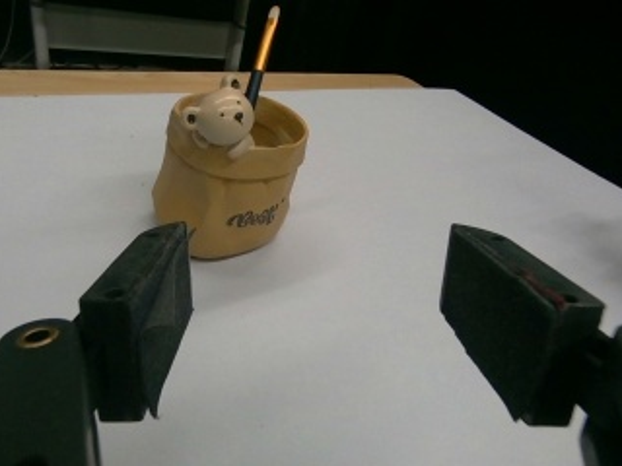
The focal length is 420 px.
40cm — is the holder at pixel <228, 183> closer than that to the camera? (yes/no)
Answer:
Yes.
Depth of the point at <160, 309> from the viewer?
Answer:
~7.9cm.
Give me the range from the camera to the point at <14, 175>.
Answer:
~25.6cm.
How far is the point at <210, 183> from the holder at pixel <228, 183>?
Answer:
~0.9cm.
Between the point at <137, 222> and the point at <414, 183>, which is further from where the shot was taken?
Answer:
The point at <414, 183>.
